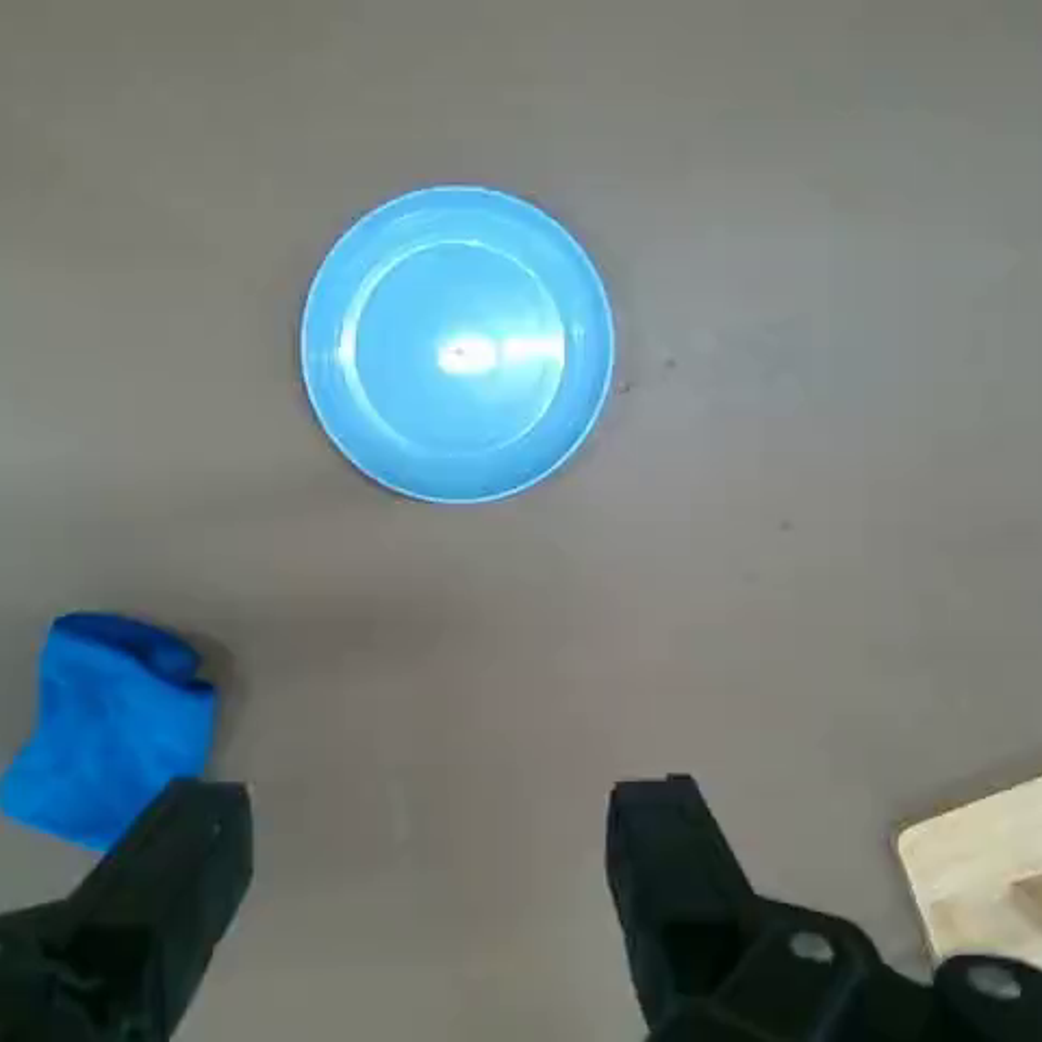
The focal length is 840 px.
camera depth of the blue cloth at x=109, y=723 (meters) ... 0.548
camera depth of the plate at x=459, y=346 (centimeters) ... 54.9
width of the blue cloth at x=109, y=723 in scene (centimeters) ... 11.5
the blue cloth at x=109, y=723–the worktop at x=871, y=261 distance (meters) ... 0.586
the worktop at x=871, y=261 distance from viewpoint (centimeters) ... 55.0
